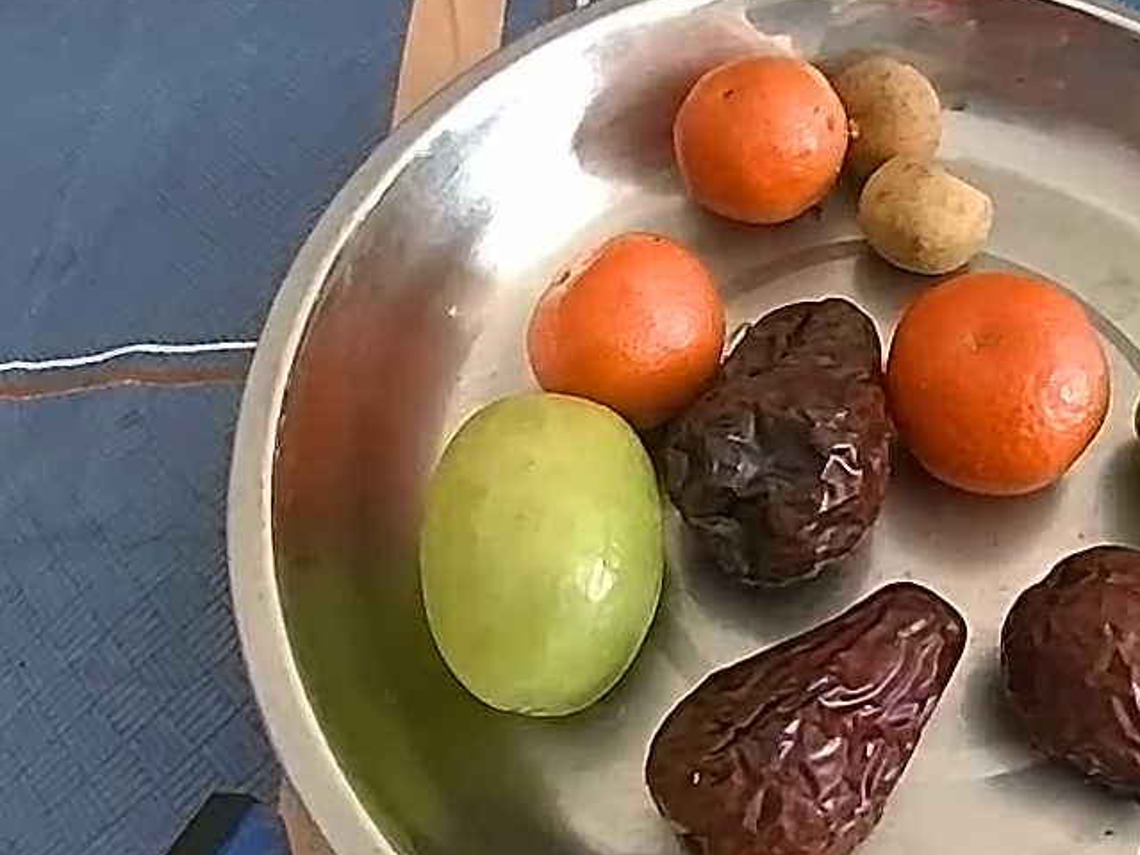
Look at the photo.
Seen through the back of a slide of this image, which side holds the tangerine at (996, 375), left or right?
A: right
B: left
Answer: B
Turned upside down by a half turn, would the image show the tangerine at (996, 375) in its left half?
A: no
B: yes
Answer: B
